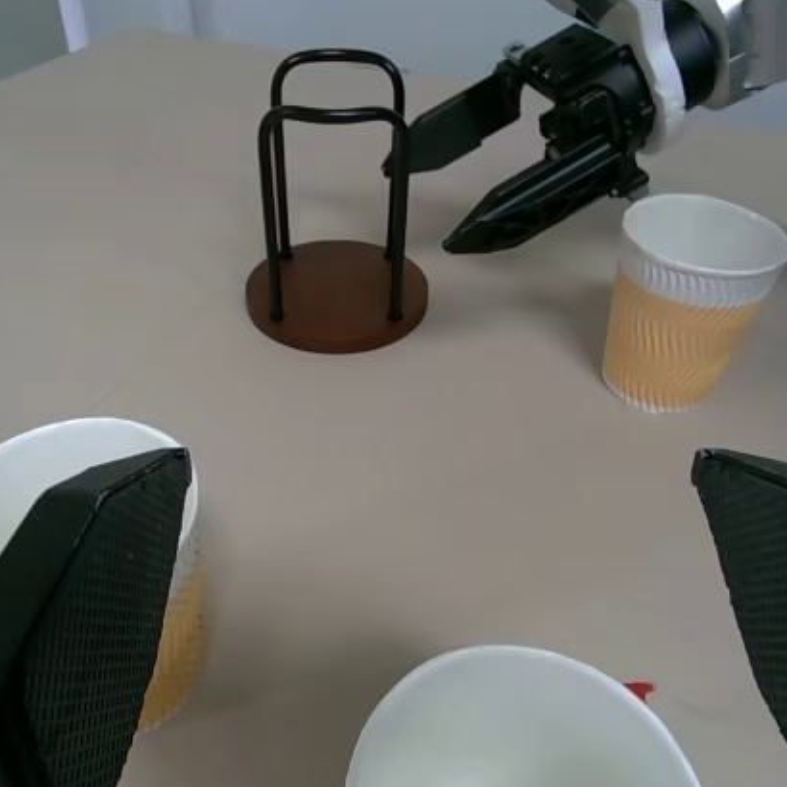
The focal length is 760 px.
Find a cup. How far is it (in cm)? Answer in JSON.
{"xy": [507, 759], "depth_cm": 20.1}
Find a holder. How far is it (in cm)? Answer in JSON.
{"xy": [325, 296], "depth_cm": 42.7}
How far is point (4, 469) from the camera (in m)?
0.228
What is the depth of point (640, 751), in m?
0.168
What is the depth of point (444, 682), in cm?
18.4
